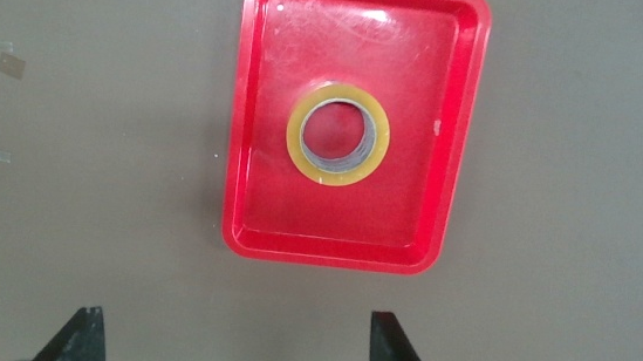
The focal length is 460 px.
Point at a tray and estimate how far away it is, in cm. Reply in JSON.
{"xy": [280, 218], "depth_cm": 56.3}
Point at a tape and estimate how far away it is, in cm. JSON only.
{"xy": [339, 135], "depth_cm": 53.7}
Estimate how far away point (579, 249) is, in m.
0.567
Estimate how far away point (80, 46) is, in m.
0.517
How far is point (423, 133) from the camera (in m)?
0.534
